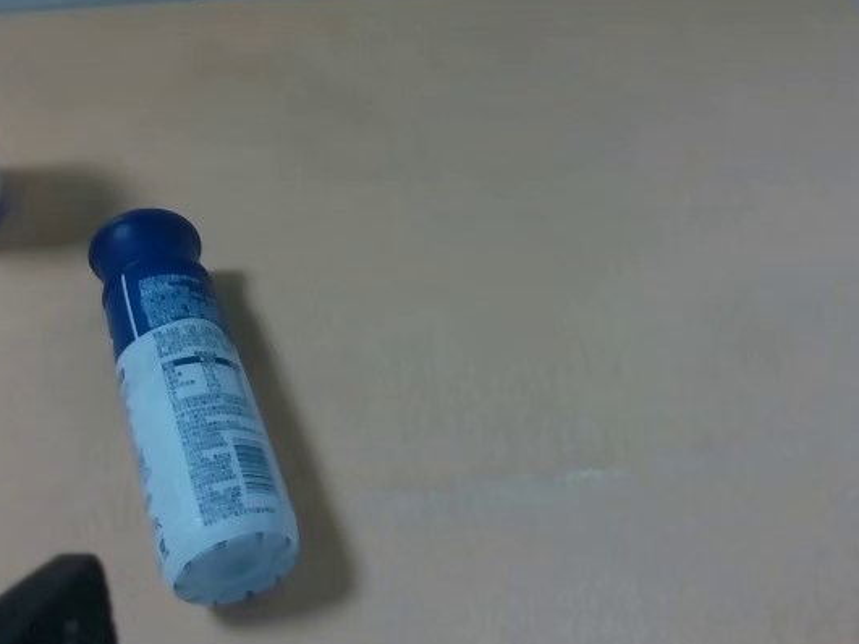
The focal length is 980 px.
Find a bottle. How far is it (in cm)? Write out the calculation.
Pixel: (220, 516)
Edge pixels: (130, 418), (249, 391)
Size in the image = sqrt((249 - 130)^2 + (418 - 391)^2) = 122 px
True size: about 4.6 cm
Depth = focal length * true size / size in the image = 980 * 4.6 / 122 = 37.0 cm
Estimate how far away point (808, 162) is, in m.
0.539
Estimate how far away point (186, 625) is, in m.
0.365
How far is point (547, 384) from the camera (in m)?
0.439
